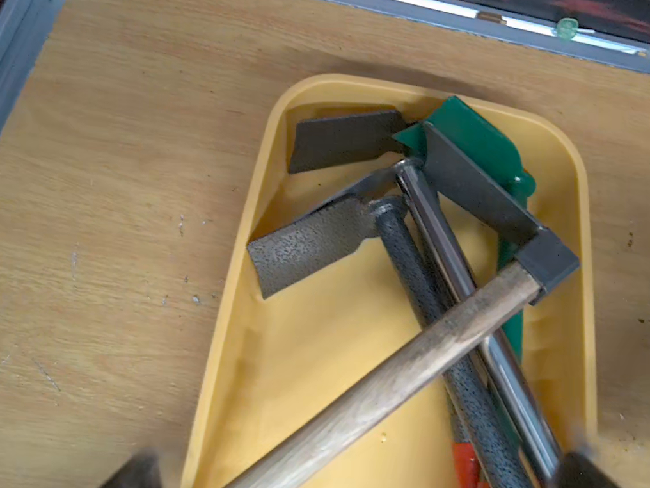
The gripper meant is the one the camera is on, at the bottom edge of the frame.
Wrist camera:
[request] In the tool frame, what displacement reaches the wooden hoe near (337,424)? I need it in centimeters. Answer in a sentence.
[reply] Move the gripper 0.5 cm left, 9.8 cm down and 9.6 cm forward.
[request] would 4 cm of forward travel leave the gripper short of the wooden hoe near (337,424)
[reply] Yes
